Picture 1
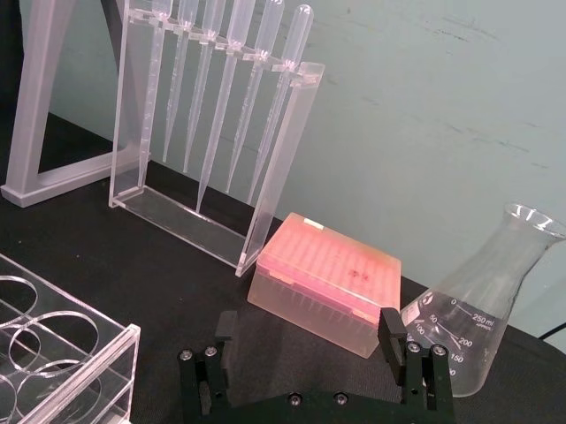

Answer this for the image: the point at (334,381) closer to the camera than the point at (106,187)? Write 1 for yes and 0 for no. 1
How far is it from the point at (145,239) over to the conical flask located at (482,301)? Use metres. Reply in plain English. I get 0.285 m.
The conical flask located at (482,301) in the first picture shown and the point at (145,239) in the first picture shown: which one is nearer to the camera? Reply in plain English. The conical flask located at (482,301) in the first picture shown is nearer.
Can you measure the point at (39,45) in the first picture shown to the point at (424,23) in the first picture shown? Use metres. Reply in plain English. I get 0.516 m.
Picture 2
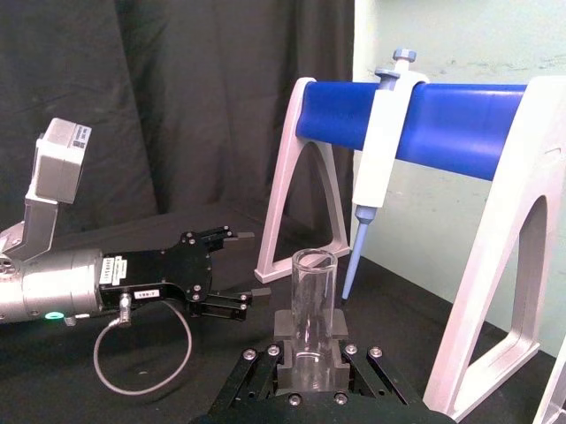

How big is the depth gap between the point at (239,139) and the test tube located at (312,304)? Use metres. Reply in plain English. About 0.648 m.
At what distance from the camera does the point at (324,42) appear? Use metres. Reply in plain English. Approximately 0.767 m.
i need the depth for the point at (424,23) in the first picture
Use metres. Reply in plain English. 0.536 m from the camera.
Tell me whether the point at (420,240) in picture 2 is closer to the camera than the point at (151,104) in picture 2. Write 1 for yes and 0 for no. 0
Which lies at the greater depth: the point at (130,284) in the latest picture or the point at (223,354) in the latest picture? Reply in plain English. The point at (223,354) in the latest picture, I'd say.
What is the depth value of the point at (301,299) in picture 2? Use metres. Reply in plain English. It's 0.139 m away.
